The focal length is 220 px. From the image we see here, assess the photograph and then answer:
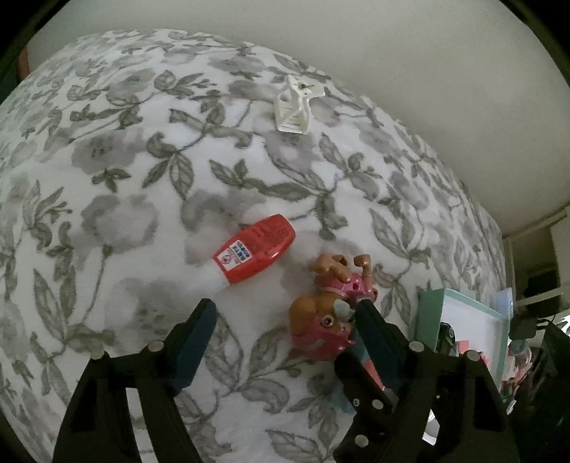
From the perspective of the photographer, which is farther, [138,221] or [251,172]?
[251,172]

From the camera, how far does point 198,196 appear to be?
14.5 centimetres

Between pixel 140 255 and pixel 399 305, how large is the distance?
0.689 ft

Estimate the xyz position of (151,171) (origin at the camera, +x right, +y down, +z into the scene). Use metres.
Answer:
(-0.101, -0.055, 0.137)

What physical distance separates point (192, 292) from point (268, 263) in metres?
0.052

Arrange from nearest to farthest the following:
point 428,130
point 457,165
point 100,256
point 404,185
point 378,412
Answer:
point 378,412
point 100,256
point 404,185
point 428,130
point 457,165

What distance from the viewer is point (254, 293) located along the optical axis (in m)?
0.138

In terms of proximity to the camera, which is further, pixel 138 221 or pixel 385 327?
pixel 138 221

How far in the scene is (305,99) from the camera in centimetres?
16.4

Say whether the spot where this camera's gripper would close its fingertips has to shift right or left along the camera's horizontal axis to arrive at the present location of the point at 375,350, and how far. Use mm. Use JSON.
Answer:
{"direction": "right", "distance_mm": 41}

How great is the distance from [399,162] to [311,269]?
195mm

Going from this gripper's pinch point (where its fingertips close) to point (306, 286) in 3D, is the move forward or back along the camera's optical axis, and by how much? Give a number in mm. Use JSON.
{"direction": "forward", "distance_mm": 20}

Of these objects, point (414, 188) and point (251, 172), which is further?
point (414, 188)

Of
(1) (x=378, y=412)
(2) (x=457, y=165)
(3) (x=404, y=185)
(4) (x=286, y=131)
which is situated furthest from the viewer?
(2) (x=457, y=165)

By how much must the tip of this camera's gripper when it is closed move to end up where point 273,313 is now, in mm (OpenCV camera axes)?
(-7, 10, 8)

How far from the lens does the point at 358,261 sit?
14.7 centimetres

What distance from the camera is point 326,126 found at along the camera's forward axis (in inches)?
8.29

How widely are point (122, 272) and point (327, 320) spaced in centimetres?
13.2

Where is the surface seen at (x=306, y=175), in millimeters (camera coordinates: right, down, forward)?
(19, -59, 179)

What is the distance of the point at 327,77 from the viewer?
0.257 metres

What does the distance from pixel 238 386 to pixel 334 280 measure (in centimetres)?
9.3

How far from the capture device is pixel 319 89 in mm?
162

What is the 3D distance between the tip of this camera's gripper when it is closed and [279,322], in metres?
0.018

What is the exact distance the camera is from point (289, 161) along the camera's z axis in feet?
0.585

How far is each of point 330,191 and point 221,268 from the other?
11.5 cm

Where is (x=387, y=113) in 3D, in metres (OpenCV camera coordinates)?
(0.167, -0.211, 0.277)

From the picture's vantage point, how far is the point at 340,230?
173 mm
